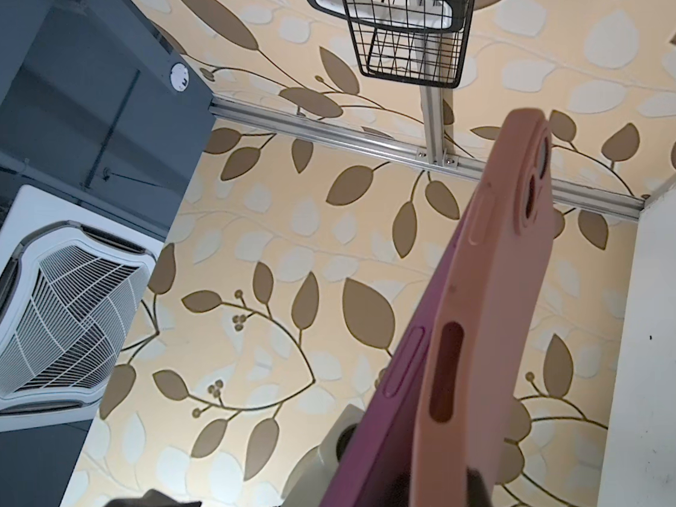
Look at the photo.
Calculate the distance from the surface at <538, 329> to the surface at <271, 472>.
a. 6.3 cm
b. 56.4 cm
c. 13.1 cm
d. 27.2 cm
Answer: b.
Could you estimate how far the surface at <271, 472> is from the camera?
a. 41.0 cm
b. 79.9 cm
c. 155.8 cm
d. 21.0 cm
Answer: b.
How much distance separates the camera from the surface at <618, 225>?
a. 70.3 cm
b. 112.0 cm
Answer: a.
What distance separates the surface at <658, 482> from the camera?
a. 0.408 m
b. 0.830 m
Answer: a.
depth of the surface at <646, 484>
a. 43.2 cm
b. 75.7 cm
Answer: a.
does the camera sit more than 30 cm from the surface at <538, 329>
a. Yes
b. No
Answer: a.
